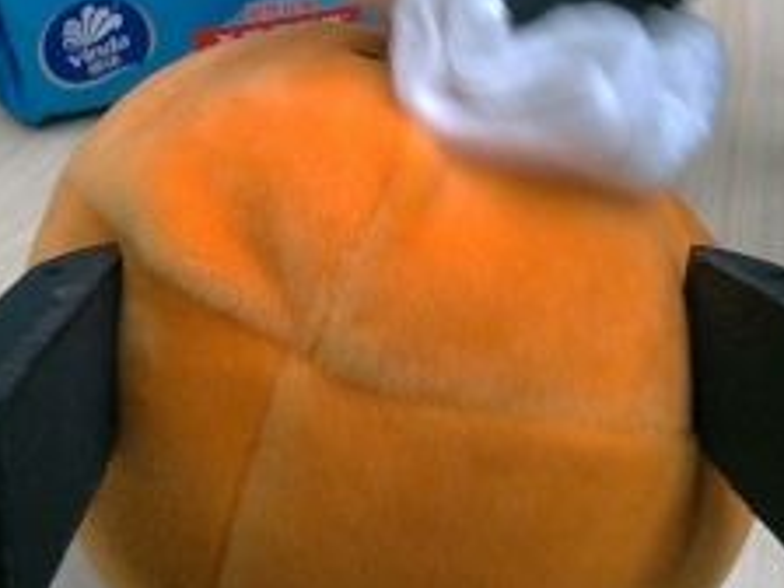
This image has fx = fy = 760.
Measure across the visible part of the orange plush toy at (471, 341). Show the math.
Actual span ≈ 6.4 cm
Opposite edges: (121, 394), (685, 309)
Span in the image = √((685 - 121)² + (394 - 309)²) = 570 px
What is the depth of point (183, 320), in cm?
8.0
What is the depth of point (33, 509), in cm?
6.6
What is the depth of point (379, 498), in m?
0.074
